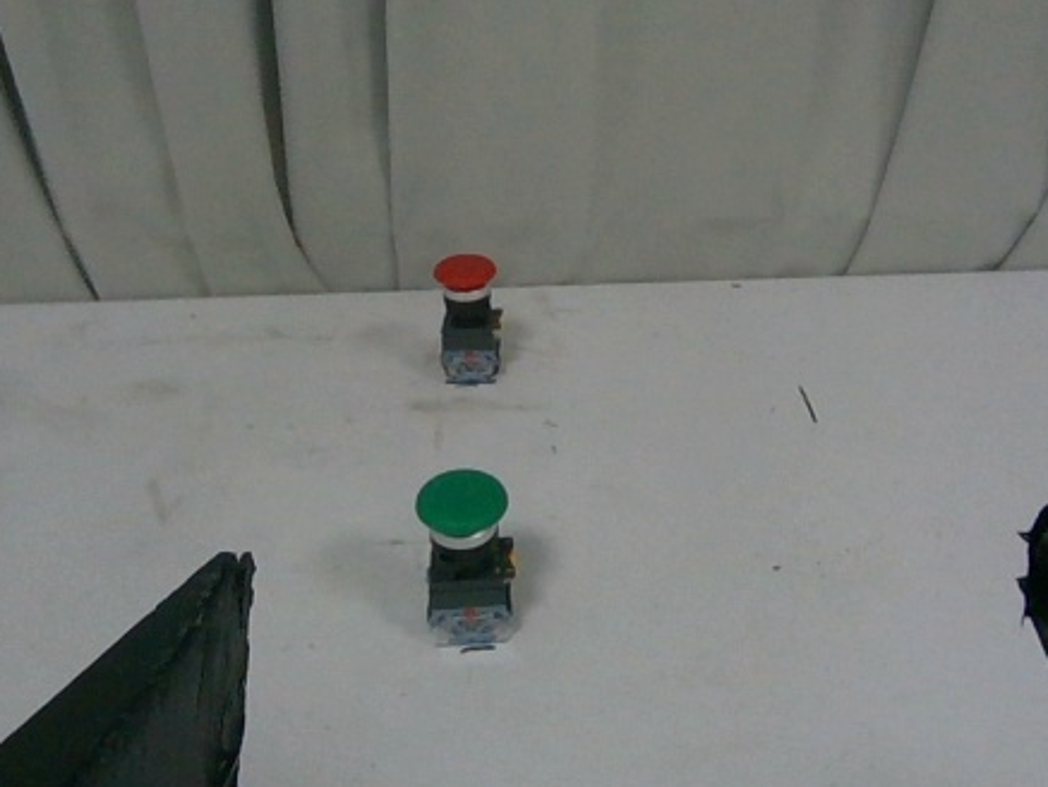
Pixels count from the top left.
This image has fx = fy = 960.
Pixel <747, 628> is zero centimetres above the table.
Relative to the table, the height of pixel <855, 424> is zero centimetres.
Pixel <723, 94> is fifteen centimetres above the table.
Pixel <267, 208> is eight centimetres above the table.
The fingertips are twenty-six centimetres off the table.
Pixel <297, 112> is fifteen centimetres above the table.
